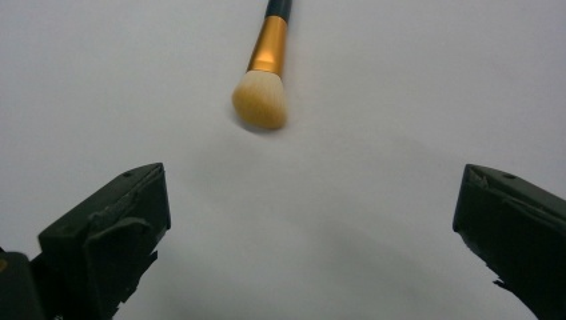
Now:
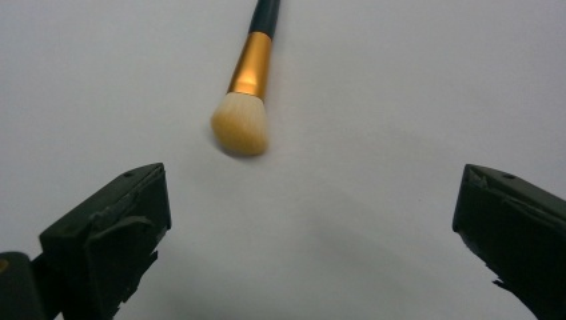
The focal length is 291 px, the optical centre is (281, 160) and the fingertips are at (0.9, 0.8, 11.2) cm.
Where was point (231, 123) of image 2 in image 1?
[252, 96]
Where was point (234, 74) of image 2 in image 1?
[252, 54]
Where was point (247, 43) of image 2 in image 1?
[264, 26]
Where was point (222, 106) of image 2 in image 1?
[242, 82]
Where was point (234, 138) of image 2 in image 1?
[254, 110]
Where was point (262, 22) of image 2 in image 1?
[277, 7]
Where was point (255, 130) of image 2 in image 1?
[275, 102]
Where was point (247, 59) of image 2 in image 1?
[264, 40]
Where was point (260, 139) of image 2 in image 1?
[280, 111]
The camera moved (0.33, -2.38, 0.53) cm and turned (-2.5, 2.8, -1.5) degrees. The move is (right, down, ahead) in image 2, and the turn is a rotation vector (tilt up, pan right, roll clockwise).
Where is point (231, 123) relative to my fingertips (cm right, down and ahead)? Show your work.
In image 1: (252, 96)
Lens distortion: small
Corrected for the turn = (252, 96) rotated by (2.5, -2.8, 1.5) degrees = (239, 81)
Shift in y = 81 - 123 = -42 px
Pixels from centre = 81 - 160 = -79 px
Depth = (focal length * move down - pixels from centre * move ahead) / shift = (291 * (-2.38) - (-79) * 0.53) / (-42) = (-692.58 - (-41.87)) / (-42) = -650.71 / (-42) = 15.5 cm
Right of the camera = (x - centre x) * depth / focal length = (231 - 281) * 15.5 / 291 = -2.7 cm
Down from the camera = (y - centre y) * depth / focal length = (123 - 160) * 15.5 / 291 = -2.0 cm
From the fingertips = (right, down, depth) - fingertips = (-2.7, -2.0, 15.5) - (0.9, 0.8, 11.2) = (-3.6, -2.8, 4.3) cm
If I closed now, would that point be between the fingertips? no
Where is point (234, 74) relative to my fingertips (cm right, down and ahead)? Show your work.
In image 1: (252, 54)
Lens distortion: small
Corrected for the turn = (252, 54) rotated by (2.5, -2.8, 1.5) degrees = (240, 38)
Shift in y = 38 - 74 = -36 px
Pixels from centre = 38 - 160 = -122 px
Depth = (focal length * move down - pixels from centre * move ahead) / shift = (291 * (-2.38) - (-122) * 0.53) / (-36) = (-692.58 - (-64.66)) / (-36) = -627.92 / (-36) = 17.4 cm
Right of the camera = (x - centre x) * depth / focal length = (234 - 281) * 17.4 / 291 = -2.8 cm
Down from the camera = (y - centre y) * depth / focal length = (74 - 160) * 17.4 / 291 = -5.1 cm
From the fingertips = (right, down, depth) - fingertips = (-2.8, -5.1, 17.4) - (0.9, 0.8, 11.2) = (-3.7, -5.9, 6.2) cm
If I closed now, would that point be between the fingertips? no
